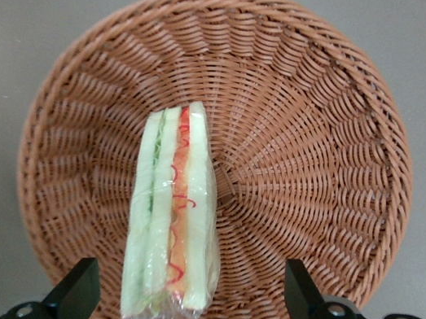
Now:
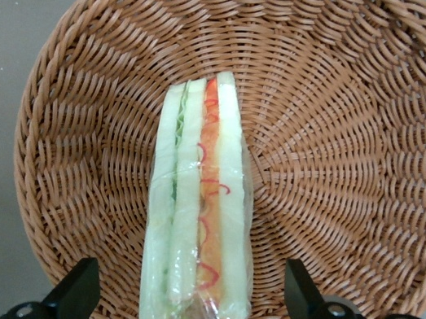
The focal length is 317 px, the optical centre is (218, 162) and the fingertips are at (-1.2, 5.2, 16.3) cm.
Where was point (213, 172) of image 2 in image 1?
[182, 189]
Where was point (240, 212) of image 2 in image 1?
[203, 222]
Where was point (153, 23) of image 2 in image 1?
[135, 60]
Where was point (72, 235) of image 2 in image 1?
[67, 241]
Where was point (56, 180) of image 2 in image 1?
[54, 194]
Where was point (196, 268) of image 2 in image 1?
[165, 267]
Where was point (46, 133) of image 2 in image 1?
[45, 154]
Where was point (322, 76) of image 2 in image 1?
[280, 103]
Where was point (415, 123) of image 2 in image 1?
[358, 143]
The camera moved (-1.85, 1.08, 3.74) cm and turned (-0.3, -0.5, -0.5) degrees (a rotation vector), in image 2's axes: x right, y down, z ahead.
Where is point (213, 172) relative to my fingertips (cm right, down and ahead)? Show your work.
In image 1: (182, 189)
Lens distortion: small
With the camera's turn undone = (182, 189) rotated by (0.3, 0.5, 0.5) degrees = (185, 187)
Parallax in x = 185 - 213 = -28 px
Pixels from centre = 185 - 218 = -33 px
Depth = (focal length * move right - pixels from centre * move ahead) / parallax = (317 * (-1.85) - (-33) * 3.74) / (-28) = (-586.45 - (-123.42)) / (-28) = -463.03 / (-28) = 16.5 cm
Right of the camera = (x - centre x) * depth / focal length = (213 - 218) * 16.5 / 317 = -0.3 cm
Down from the camera = (y - centre y) * depth / focal length = (172 - 162) * 16.5 / 317 = 0.5 cm
Offset = (right, down, depth) - fingertips = (-0.3, 0.5, 16.5) - (-1.2, 5.2, 16.3) = (0.9, -4.7, 0.2) cm
If I closed now, would that point be between the fingertips? no
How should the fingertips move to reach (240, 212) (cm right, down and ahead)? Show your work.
In image 1: (203, 222)
Lens distortion: small
With the camera's turn undone = (203, 222) rotated by (0.3, 0.5, 0.5) degrees = (205, 220)
Parallax in x = 205 - 240 = -35 px
Pixels from centre = 205 - 218 = -13 px
Depth = (focal length * move right - pixels from centre * move ahead) / parallax = (317 * (-1.85) - (-13) * 3.74) / (-35) = (-586.45 - (-48.62)) / (-35) = -537.83 / (-35) = 15.4 cm
Right of the camera = (x - centre x) * depth / focal length = (240 - 218) * 15.4 / 317 = 1.1 cm
Down from the camera = (y - centre y) * depth / focal length = (212 - 162) * 15.4 / 317 = 2.4 cm
Offset = (right, down, depth) - fingertips = (1.1, 2.4, 15.4) - (-1.2, 5.2, 16.3) = (2.3, -2.8, -0.9) cm
If I closed now, would that point be between the fingertips? no
